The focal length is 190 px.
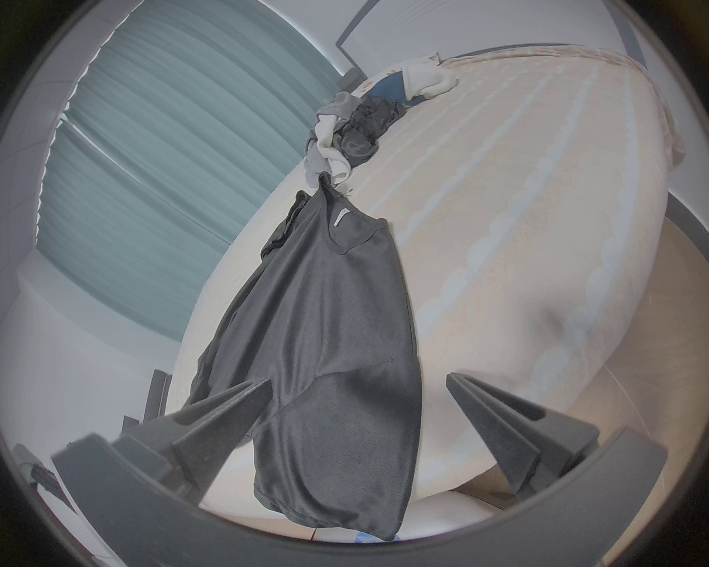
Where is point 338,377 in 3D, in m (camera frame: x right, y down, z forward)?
(-0.011, 0.072, 0.138)

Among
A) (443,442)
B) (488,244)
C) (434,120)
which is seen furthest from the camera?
(434,120)

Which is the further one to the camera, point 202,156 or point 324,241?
point 202,156

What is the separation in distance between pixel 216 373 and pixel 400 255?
370 mm

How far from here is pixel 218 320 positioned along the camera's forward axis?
475 millimetres

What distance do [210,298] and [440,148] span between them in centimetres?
100.4

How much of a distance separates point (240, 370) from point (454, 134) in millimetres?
448

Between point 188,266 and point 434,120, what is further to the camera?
point 188,266

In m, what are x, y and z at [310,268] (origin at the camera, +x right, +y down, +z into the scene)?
(-0.058, -0.020, 0.252)

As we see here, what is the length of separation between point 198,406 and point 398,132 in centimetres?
48.3

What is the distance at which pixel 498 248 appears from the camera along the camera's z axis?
112mm

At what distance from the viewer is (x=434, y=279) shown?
0.445 feet

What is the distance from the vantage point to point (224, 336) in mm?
314

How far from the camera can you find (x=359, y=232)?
8.58 inches

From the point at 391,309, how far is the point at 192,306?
7.989 feet

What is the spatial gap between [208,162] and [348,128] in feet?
4.922

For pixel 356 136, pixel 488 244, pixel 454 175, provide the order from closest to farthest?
pixel 488 244
pixel 454 175
pixel 356 136

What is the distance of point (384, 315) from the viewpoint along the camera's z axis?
14.4cm

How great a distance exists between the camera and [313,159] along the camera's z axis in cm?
36.4

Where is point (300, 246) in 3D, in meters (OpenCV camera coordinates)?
(-0.083, -0.058, 0.288)

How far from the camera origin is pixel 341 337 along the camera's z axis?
0.160 metres

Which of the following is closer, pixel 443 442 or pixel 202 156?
pixel 443 442

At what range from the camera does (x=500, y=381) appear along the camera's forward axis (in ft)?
0.263
